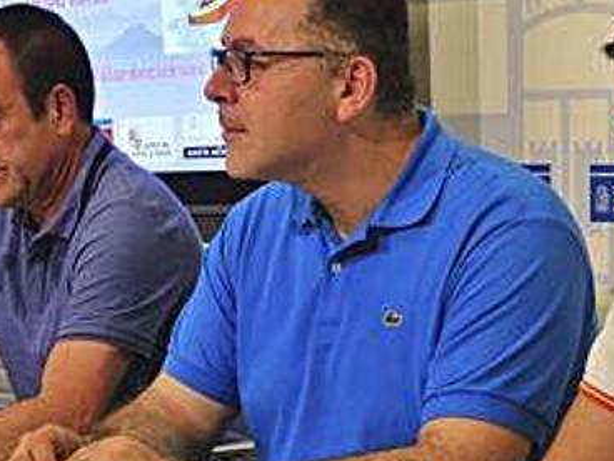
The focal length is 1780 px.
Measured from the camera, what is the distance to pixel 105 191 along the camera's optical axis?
8.78 ft

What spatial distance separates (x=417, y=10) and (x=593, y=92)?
18.3 inches

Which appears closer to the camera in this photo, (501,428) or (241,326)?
(501,428)

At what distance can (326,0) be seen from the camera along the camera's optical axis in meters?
2.26

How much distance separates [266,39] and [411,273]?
36 centimetres

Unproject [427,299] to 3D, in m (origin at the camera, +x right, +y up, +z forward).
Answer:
(0.14, -0.08, 2.12)

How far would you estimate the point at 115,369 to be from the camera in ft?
8.35

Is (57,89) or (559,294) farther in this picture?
(57,89)

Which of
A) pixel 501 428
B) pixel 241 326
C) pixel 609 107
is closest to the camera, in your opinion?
pixel 501 428

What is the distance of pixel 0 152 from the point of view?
2.70 meters

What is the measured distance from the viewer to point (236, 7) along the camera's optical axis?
7.59 feet

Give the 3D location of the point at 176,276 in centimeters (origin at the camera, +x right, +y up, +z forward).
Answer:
(-19, -7, 264)

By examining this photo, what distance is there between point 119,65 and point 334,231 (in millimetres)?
1667

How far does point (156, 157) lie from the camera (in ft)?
12.3

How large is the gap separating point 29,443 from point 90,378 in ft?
1.35

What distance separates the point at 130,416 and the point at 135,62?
158 cm

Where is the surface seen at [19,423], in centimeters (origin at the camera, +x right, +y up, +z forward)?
(-39, -26, 240)

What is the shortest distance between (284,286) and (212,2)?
4.69 ft

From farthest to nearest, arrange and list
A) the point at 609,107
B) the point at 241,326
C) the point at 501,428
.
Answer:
the point at 609,107
the point at 241,326
the point at 501,428

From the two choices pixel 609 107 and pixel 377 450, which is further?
pixel 609 107

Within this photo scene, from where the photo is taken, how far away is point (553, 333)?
2.04m

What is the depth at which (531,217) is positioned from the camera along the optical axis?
2.11 m

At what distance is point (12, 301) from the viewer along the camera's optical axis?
280cm
